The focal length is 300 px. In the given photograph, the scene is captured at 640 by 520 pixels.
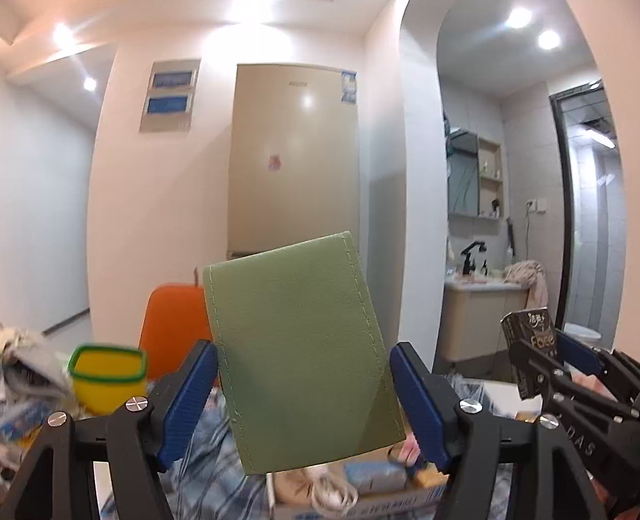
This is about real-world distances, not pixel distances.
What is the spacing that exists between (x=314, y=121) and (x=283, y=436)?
1.196 metres

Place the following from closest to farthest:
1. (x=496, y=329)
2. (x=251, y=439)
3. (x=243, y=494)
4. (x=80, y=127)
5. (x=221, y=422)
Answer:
(x=251, y=439) → (x=243, y=494) → (x=221, y=422) → (x=496, y=329) → (x=80, y=127)

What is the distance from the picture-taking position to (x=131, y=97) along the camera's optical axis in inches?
53.13

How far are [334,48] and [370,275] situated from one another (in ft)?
4.892

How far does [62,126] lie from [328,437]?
3618 mm

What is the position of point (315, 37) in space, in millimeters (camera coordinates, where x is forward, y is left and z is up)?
(1570, 2, 1468)

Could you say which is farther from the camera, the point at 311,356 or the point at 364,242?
the point at 364,242

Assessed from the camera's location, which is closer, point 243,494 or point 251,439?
point 251,439

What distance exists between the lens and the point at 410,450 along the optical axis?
31.7cm

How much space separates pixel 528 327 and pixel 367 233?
63.31 inches

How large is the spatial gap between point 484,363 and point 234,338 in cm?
247.3

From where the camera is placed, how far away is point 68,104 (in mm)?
1891

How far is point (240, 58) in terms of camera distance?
58.34 inches

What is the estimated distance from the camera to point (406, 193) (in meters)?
1.316

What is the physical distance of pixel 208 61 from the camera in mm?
1438

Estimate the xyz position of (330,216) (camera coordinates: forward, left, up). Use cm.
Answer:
(116.2, -4.2, 16.8)

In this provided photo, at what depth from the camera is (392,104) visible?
54.69 inches

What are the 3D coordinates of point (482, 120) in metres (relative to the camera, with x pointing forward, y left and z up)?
(1.897, -1.283, 1.086)

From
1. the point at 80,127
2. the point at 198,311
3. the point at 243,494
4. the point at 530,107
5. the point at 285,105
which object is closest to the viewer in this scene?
the point at 243,494

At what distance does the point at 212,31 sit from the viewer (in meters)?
1.415

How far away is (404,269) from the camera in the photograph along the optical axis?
4.390ft

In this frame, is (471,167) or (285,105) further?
(471,167)

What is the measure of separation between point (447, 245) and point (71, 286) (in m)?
3.668
